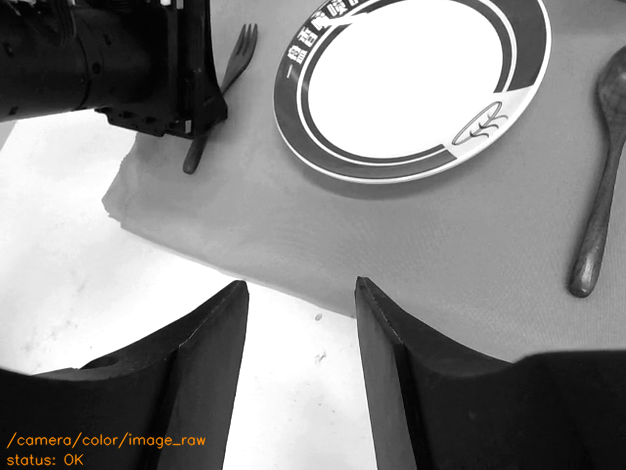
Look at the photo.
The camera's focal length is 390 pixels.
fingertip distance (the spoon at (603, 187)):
7.5 inches.
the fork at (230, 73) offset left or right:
Left by 3.0 inches.
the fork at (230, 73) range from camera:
14.7 inches.
